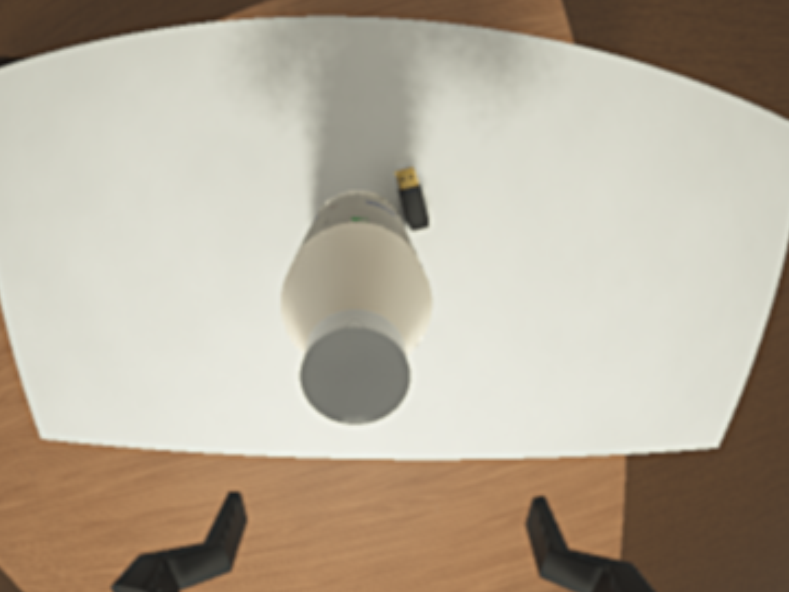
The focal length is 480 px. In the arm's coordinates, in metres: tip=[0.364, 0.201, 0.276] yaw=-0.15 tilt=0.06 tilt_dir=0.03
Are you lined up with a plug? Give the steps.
Plug: at (413, 200)
Going straight down, the gripper lands at: (371, 299)
Offset right in the picture ≈ 0.025 m
Offset up in the picture ≈ 0.065 m
Picture right, in the arm's axes = (cos(yaw), sin(yaw)) = (cos(-0.15), sin(-0.15)) = (0.989, -0.149)
Picture up, in the arm's axes = (-sin(yaw), cos(yaw)) = (0.149, 0.989)
Move = offset right × picture right + offset up × picture up = 0.025 × (0.989, -0.149) + 0.065 × (0.149, 0.989) = (0.034, 0.061) m
Goal = tip + move = (0.364, 0.201) + (0.034, 0.061) = (0.398, 0.262) m
Length of the move = √(0.034² + 0.061²) = 0.070 m
Lined up (within 0.02 m)? 0.070 ≥ 0.02, so no
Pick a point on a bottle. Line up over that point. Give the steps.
Bottle: at (356, 275)
Going straight down, the gripper lands at: (371, 299)
Offset right in the picture ≈ -0.008 m
Offset up in the picture ≈ 0.060 m
Picture right, in the arm's axes = (cos(yaw), sin(yaw)) = (cos(-0.15), sin(-0.15)) = (0.989, -0.149)
Picture up, in the arm's axes = (-sin(yaw), cos(yaw)) = (0.149, 0.989)
Move = offset right × picture right + offset up × picture up = -0.008 × (0.989, -0.149) + 0.060 × (0.149, 0.989) = (0.001, 0.061) m
Goal = tip + move = (0.364, 0.201) + (0.001, 0.061) = (0.365, 0.262) m
Length of the move = √(0.001² + 0.061²) = 0.061 m
Lined up already (within 0.02 m)? 0.061 ≥ 0.02, so no
